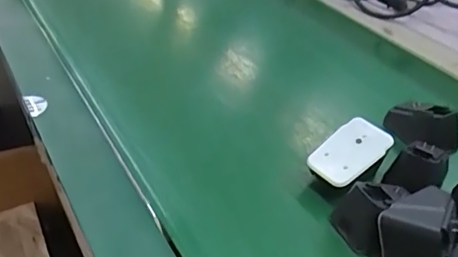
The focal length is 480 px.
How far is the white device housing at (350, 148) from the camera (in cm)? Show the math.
Edges: (321, 177), (377, 126)
Physical size ~ 6.4 cm
Size in pixels = sqrt((377 - 321)**2 + (177 - 126)**2) = 76 px
Depth = focal length * physical size / size in pixels = 480 * 6.4 / 76 = 40.4 cm
